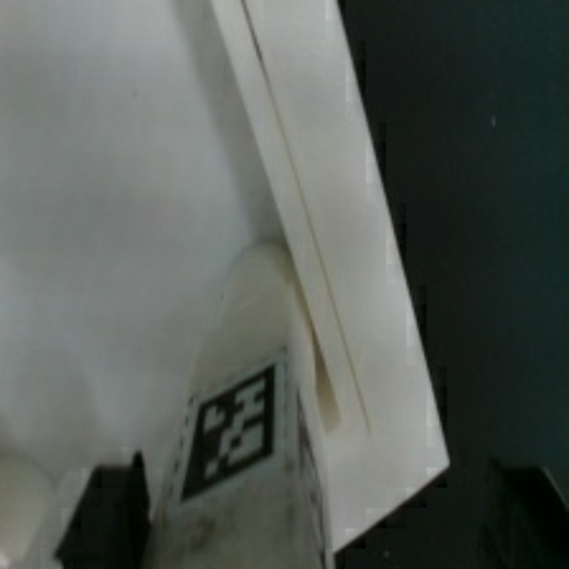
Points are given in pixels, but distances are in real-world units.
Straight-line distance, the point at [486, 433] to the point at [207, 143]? 5.1 in
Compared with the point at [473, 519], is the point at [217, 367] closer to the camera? Yes
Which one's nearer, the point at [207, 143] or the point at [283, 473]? The point at [283, 473]
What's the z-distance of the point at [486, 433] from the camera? 6.5 in
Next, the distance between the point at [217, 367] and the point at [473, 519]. 5.1 in
